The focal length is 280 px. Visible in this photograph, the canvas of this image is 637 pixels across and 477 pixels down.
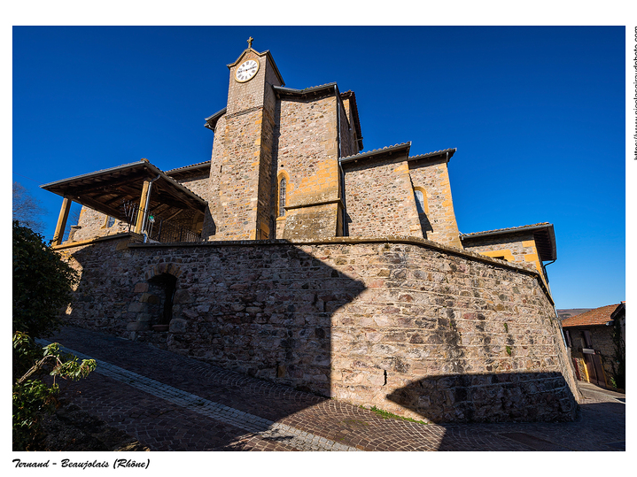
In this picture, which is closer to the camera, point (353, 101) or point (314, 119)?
point (314, 119)

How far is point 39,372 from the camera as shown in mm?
3138

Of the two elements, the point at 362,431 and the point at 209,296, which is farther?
the point at 209,296

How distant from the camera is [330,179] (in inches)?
504

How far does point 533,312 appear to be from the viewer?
725 centimetres

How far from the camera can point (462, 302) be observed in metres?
6.25

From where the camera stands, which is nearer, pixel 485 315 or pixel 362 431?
pixel 362 431

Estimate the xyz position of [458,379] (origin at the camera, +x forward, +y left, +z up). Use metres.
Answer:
(5.54, -2.74, -2.76)

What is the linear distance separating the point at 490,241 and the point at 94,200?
59.0 feet

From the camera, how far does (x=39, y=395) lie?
2.61 metres

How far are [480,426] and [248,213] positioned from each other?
10.5 m

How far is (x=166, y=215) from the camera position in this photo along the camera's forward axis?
52.7ft

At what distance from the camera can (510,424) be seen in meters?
5.52

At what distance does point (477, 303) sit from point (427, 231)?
706cm

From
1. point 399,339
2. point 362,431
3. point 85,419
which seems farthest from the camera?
point 399,339

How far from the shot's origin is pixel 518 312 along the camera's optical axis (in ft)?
22.7

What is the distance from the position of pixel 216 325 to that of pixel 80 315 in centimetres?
484

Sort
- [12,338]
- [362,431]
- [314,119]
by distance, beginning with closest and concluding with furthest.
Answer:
[12,338], [362,431], [314,119]

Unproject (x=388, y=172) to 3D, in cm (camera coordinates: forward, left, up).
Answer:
(1285, -318, 303)

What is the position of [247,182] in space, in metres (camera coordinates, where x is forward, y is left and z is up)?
(13.03, 3.27, 2.58)

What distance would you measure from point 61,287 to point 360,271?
5.28m

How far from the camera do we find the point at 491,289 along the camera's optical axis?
22.2 feet

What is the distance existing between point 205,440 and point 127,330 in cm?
543
